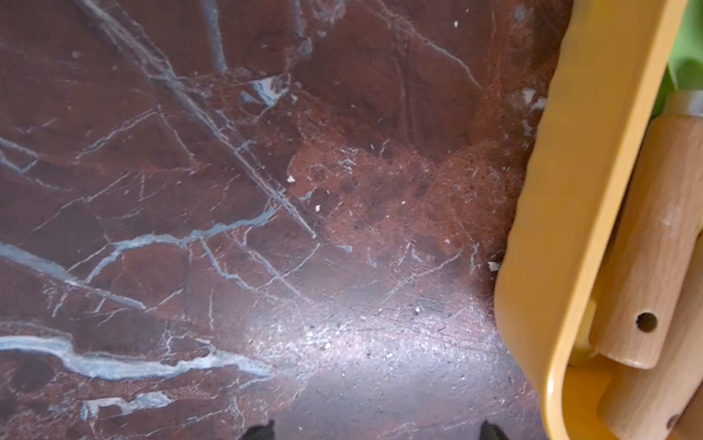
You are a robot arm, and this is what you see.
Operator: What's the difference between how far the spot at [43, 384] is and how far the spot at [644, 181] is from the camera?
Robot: about 4.3 centimetres
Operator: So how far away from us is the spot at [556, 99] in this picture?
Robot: about 14.5 centimetres
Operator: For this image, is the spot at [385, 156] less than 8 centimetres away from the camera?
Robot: nope
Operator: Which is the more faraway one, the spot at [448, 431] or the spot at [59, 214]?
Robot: the spot at [448, 431]
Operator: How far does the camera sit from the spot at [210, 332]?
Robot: about 17.3 centimetres
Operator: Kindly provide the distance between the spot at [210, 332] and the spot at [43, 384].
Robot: about 7.1 centimetres
